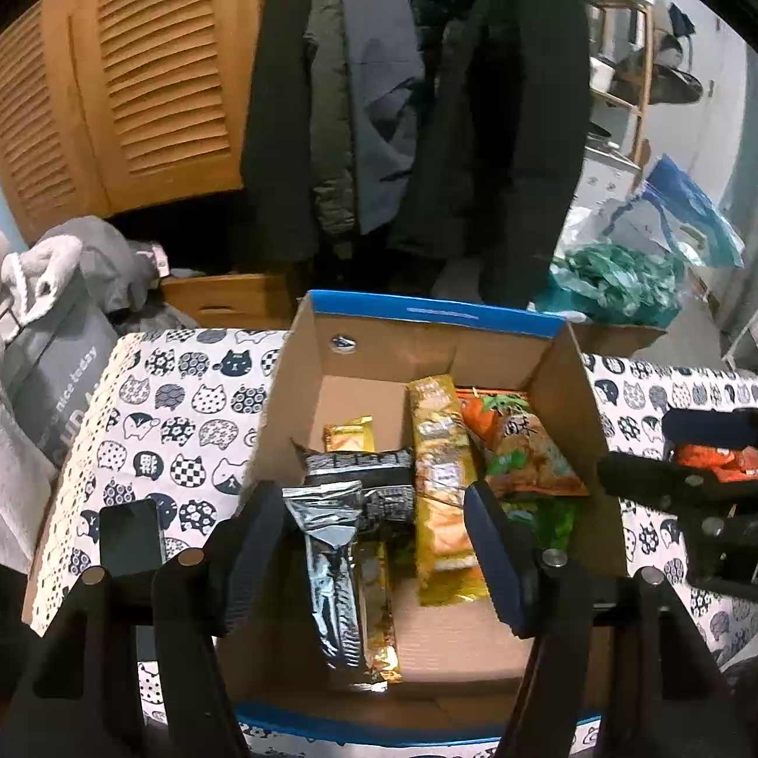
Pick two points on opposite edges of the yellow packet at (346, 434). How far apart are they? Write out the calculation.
Actual span ≈ 4.1 cm
Edge pixels: (324, 434), (372, 434)
Span in the image = 372 - 324 = 48 px
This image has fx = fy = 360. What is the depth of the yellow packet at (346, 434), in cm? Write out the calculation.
Depth = focal length × actual span / span in the image = 360 × 4.1 / 48 = 30.7 cm
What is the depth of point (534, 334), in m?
0.287
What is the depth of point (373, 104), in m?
0.379
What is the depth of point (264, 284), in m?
0.727
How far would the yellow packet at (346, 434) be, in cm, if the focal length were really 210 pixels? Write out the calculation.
Depth = focal length × actual span / span in the image = 210 × 4.1 / 48 = 17.9 cm
